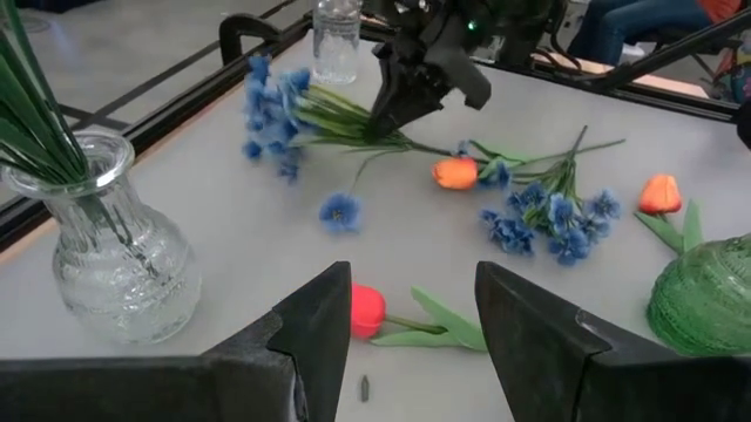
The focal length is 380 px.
If I push the green vase from its right side, will it move away from the centre or toward the centre of the photo? Answer: Toward the centre
If the green vase and the green leaf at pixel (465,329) traded places, would the green vase end up to the right or left of the green leaf? Answer: Left
